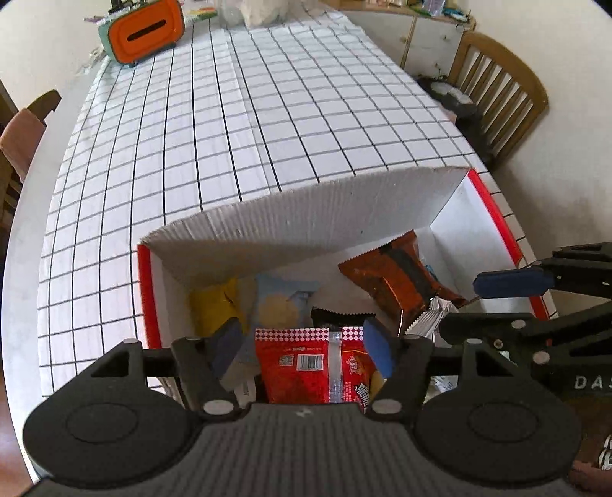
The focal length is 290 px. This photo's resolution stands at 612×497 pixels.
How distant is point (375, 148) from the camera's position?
362 mm

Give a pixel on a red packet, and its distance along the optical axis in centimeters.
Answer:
[294, 367], 20.0 centimeters

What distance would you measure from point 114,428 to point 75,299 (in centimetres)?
31.6

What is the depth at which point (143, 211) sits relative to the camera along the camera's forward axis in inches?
12.27

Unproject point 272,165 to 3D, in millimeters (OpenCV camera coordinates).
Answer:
(-38, -111, 343)

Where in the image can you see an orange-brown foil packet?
[394,278]

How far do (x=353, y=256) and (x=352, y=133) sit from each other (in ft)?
0.63

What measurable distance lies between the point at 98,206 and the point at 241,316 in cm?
26.1

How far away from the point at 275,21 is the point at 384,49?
1.414ft

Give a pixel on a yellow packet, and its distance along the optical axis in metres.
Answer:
[210,306], 0.246 metres

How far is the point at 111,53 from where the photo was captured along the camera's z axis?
16.47 inches

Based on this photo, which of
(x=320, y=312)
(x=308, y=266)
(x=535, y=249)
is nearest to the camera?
(x=320, y=312)

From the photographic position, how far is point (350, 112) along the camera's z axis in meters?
0.39

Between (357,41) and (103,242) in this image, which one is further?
(357,41)

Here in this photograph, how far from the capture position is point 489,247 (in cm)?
21.3

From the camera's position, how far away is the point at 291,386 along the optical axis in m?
0.19

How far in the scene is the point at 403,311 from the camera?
0.22 m

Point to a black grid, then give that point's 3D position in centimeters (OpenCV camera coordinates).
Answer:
[267, 114], at (-5.2, -20.8, 38.6)

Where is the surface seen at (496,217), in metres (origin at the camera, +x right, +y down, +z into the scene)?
(0.161, -0.031, 0.198)

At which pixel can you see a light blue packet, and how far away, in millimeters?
[283,301], 250 millimeters

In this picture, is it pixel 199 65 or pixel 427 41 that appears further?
pixel 427 41

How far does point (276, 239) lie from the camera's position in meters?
0.24
